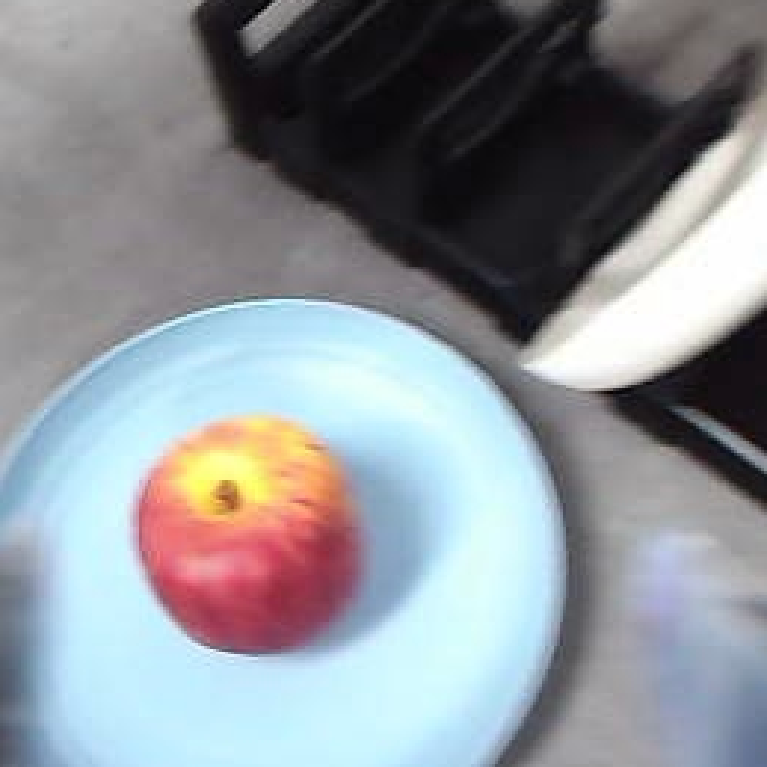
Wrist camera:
| width across the apple | 7 centimetres. |
